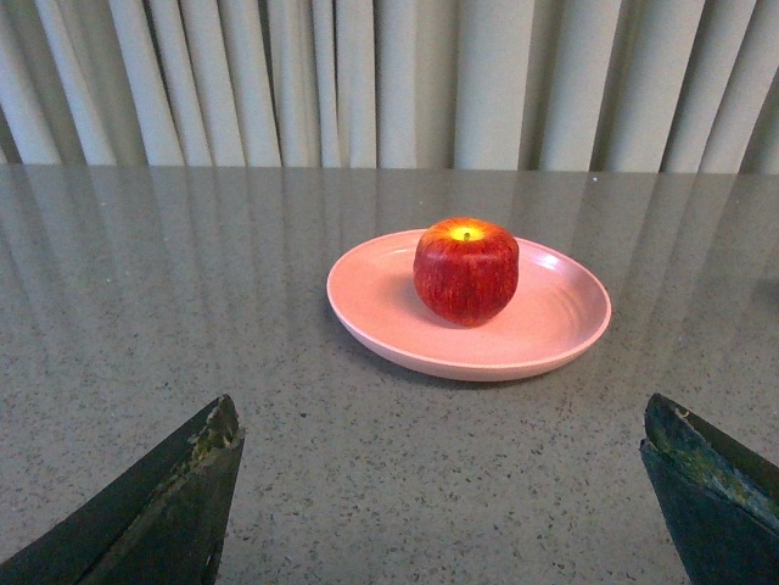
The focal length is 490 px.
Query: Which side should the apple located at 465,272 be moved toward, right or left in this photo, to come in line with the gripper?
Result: Left
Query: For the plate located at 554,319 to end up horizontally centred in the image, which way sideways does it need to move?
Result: Left
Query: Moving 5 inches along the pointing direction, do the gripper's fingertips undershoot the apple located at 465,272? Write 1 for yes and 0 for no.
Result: 1
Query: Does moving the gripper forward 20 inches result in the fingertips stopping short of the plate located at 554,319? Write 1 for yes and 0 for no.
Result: 0
